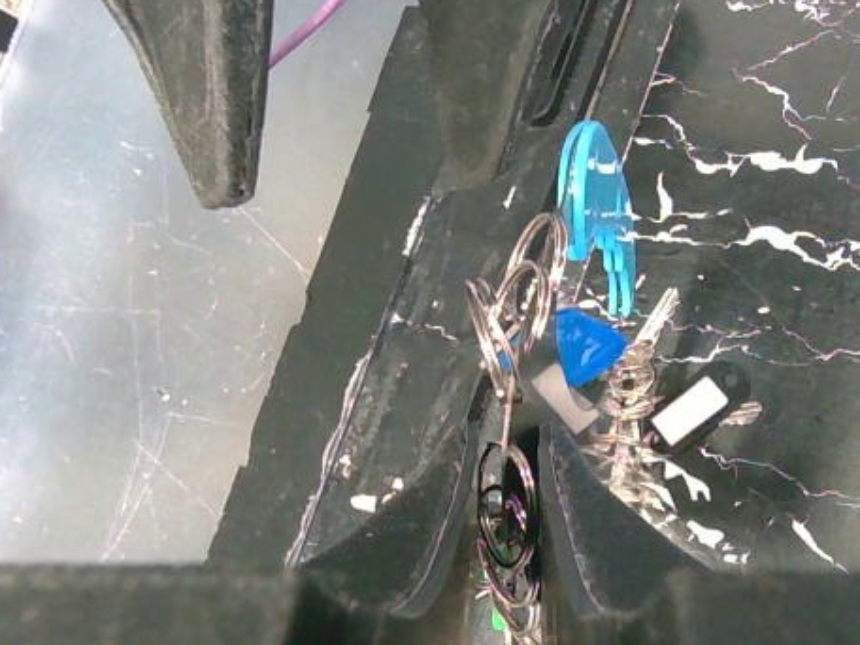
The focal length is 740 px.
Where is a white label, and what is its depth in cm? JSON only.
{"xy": [702, 400], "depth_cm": 30.2}
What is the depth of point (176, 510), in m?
0.410
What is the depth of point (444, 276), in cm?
37.1
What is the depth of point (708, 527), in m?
0.294
